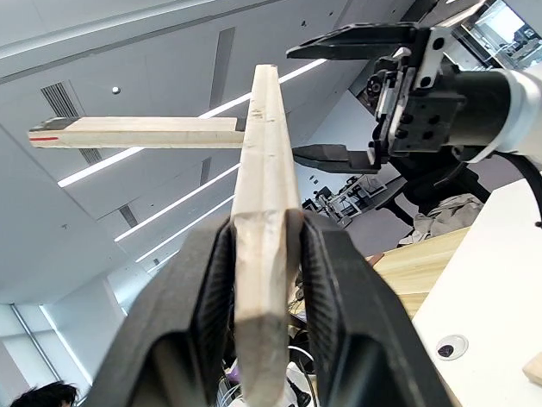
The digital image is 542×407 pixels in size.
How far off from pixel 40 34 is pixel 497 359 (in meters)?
2.555

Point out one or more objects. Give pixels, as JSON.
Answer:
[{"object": "crossbar", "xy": [132, 132]}]

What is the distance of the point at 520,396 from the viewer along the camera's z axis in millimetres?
314

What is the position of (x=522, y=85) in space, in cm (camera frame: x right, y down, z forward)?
(19.3, -9.0, 20.2)

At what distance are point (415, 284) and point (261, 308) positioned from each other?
2.654 ft

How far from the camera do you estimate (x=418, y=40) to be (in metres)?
0.184

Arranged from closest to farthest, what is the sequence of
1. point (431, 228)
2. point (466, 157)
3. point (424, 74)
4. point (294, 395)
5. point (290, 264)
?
1. point (290, 264)
2. point (424, 74)
3. point (466, 157)
4. point (294, 395)
5. point (431, 228)

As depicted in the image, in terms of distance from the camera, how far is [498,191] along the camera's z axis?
85.0cm

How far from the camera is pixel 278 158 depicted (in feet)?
0.363

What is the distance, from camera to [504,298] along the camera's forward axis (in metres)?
0.467

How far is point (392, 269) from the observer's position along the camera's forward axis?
93.4 cm

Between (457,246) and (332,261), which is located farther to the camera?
(457,246)

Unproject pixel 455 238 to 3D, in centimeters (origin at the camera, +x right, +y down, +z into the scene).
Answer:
(55.9, 10.6, 79.7)

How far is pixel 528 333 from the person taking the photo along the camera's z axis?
379mm

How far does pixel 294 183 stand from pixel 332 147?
154 millimetres

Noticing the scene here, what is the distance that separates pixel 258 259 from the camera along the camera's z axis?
0.260 feet

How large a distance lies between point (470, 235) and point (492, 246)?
11.1cm
